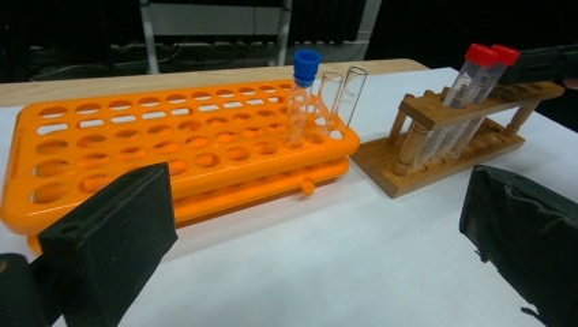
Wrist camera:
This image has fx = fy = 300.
<question>I want to know how far the orange rack at column 171, row 142 is from the camera. I need it in millimeters.</question>
<answer>Approximately 217 millimeters.</answer>
<question>Give me the range from the camera to the spot at column 217, row 229. I need it in millimeters.</question>
<answer>Approximately 222 millimeters.</answer>
<question>Q: distance between the spot at column 217, row 229 and the orange rack at column 171, row 142 in millimeters?</question>
<answer>Approximately 73 millimeters.</answer>
